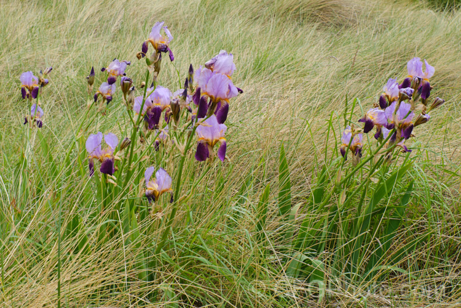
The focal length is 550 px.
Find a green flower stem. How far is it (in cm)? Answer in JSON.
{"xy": [177, 188], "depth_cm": 139.1}
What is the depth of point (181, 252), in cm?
153.7
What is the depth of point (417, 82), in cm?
152.7
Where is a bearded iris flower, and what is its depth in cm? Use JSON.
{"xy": [216, 91], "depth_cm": 126.8}
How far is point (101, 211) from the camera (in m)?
1.520
